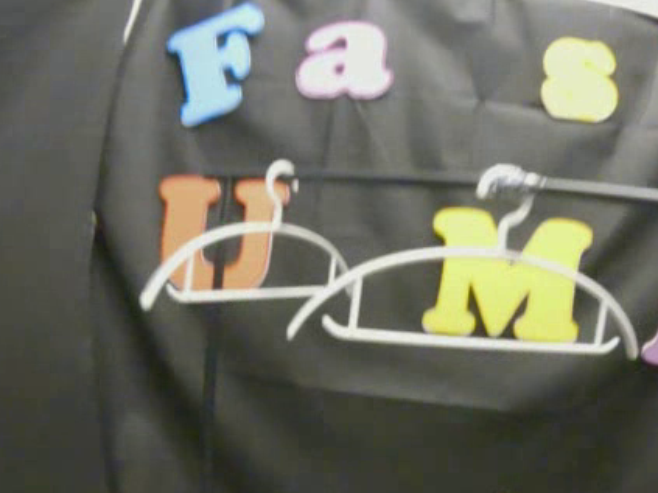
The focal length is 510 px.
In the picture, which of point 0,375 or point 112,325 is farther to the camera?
point 112,325

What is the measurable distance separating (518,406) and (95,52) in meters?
1.42

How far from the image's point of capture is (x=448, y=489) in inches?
40.74

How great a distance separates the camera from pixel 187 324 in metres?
1.11

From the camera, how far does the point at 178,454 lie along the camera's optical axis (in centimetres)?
117.2

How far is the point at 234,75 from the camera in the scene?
1143mm

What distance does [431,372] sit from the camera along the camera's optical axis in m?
1.03

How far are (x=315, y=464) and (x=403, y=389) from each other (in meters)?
0.31

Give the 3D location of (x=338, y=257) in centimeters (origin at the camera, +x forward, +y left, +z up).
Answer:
(104.4, -1.9, -2.6)

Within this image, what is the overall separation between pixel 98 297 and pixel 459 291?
0.86 metres

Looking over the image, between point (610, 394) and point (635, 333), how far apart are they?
160 millimetres

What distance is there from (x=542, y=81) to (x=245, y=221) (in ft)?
2.45

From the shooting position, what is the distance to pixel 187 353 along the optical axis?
111.4 cm

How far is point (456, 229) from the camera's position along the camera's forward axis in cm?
101.4

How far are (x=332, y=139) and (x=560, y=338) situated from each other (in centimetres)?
69.6

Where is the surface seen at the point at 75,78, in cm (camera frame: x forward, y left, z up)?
(106.4, 63.3, 48.7)

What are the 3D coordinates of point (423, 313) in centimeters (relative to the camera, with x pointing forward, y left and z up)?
(104.4, -20.4, -16.2)

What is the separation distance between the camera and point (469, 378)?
1.02 meters

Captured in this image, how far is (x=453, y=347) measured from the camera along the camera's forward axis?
1.02 meters
